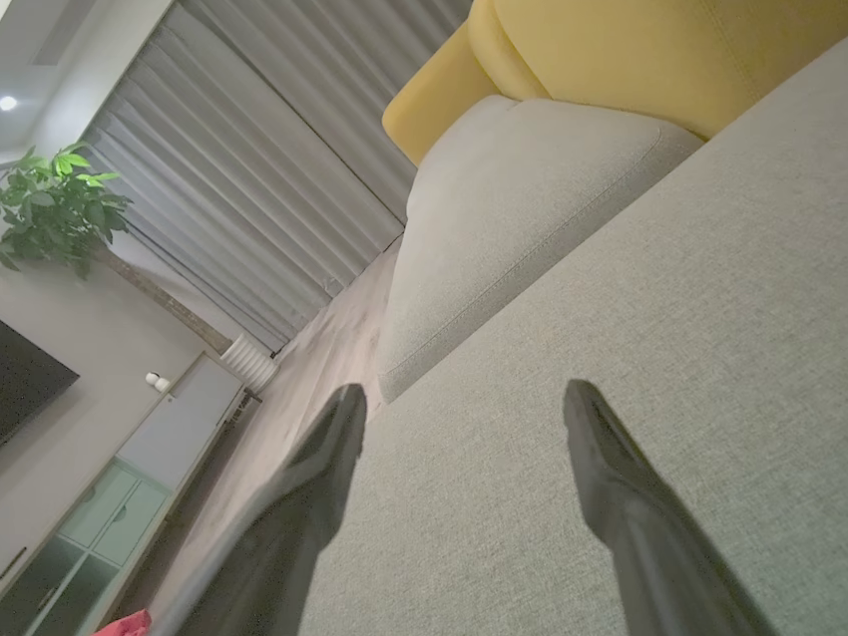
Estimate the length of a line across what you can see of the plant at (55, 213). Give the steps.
Real span ≈ 80.4 cm
Opposite edges: (9, 269), (93, 167)
Span in the image = √((93 - 9)² + (269 - 167)²) = 132 px
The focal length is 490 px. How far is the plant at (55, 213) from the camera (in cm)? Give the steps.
Depth = focal length · real span / span in the image = 490 · 80.4 / 132 = 298.5 cm
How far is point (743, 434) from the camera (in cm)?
19.9
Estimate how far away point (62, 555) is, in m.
1.93
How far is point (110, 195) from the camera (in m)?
3.09
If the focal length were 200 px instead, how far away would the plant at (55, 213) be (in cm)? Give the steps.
Depth = focal length · real span / span in the image = 200 · 80.4 / 132 = 121.8 cm
